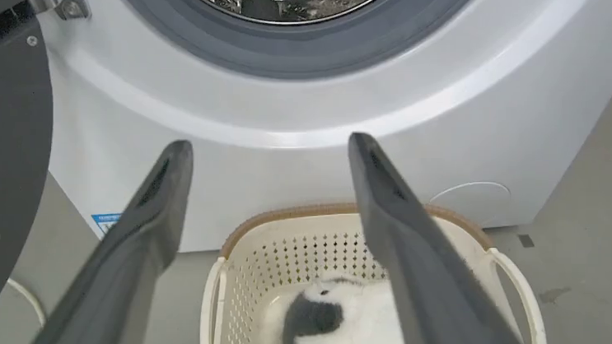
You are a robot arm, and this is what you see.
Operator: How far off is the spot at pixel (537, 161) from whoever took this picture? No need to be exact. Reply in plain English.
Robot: The estimated depth of the spot at pixel (537, 161) from the camera is 0.50m.
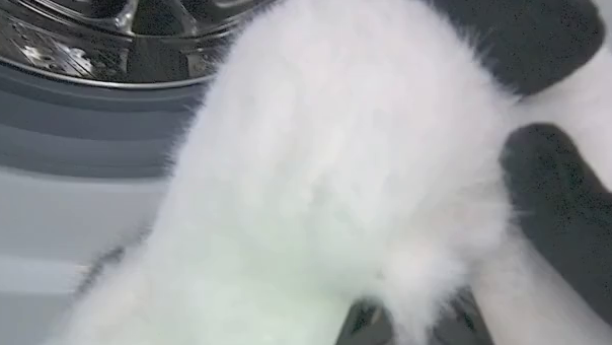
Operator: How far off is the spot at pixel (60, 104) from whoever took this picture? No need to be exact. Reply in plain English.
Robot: The estimated depth of the spot at pixel (60, 104) from the camera is 0.34m.
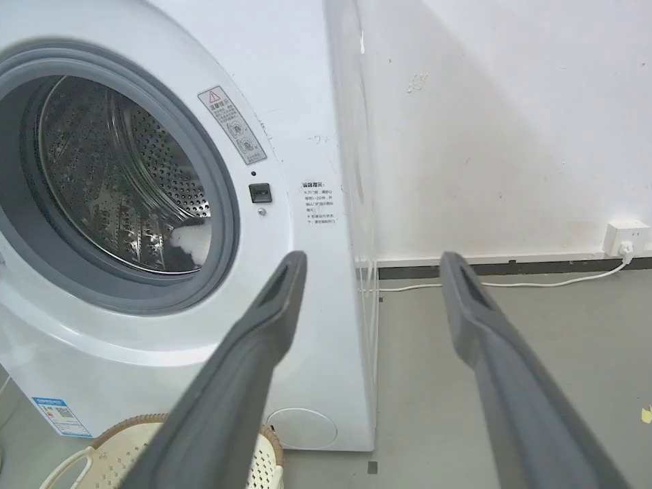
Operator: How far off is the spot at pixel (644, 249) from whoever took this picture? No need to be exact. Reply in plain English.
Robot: The estimated depth of the spot at pixel (644, 249) from the camera is 0.81m.
